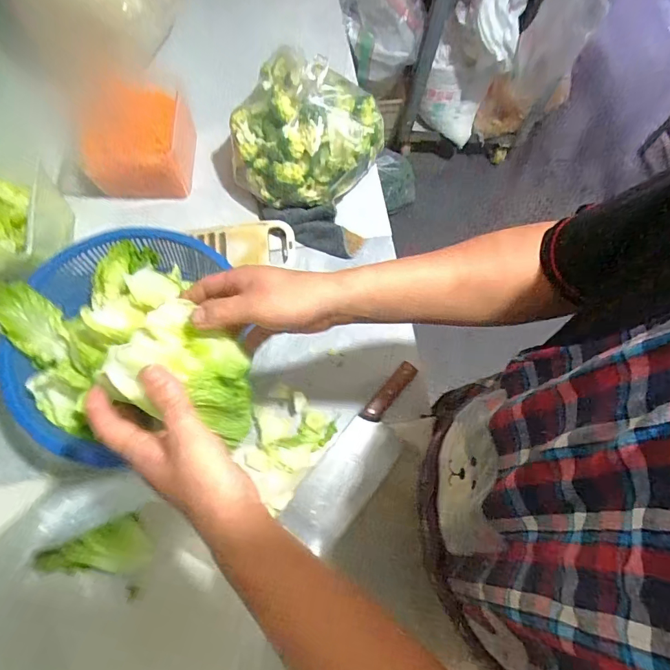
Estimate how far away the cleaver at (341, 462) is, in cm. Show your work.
Edges: (417, 369), (294, 536)
Real span ≈ 32.0 cm
Span in the image = sqrt((417 - 294)^2 + (536 - 369)^2) = 207 px
Focal length ≈ 420 px
Distance = focal length * real span / span in the image = 420 * 32.0 / 207 = 64.9 cm
